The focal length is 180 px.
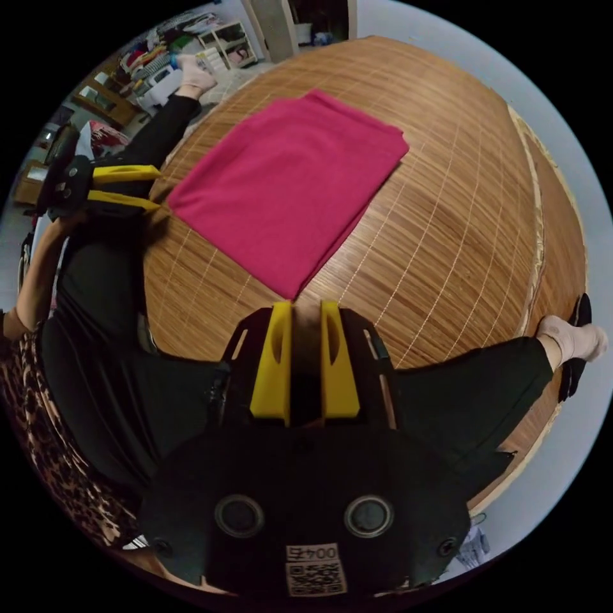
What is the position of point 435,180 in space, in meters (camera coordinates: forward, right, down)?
(0.226, 0.247, -0.245)

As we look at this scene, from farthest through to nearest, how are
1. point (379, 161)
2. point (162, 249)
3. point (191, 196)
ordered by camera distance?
point (162, 249), point (191, 196), point (379, 161)

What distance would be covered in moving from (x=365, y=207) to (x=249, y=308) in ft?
0.804

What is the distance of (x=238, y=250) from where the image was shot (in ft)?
0.872

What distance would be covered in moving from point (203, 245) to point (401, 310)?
1.174ft

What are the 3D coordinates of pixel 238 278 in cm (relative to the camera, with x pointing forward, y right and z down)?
(28.1, -11.0, -5.4)

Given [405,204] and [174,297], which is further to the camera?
[174,297]

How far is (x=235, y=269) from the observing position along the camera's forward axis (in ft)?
0.921

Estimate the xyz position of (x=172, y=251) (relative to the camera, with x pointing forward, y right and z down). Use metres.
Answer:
(0.291, -0.269, -0.119)

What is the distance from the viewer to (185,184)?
0.787 ft

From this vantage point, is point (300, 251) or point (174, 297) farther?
point (174, 297)

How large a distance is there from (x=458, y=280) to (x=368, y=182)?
0.733 feet

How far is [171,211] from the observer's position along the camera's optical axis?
28.3cm

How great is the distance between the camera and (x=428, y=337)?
0.837ft

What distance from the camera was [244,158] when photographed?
0.238 m

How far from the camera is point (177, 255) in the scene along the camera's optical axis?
29.0 centimetres

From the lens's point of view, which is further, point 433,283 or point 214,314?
point 214,314

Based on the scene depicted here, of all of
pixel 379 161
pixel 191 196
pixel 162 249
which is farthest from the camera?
pixel 162 249

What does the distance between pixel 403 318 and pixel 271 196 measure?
0.287 meters

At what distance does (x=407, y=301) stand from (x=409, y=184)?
0.209 m

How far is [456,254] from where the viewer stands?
23.5 cm

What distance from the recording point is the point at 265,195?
0.247 metres

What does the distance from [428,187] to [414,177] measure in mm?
33
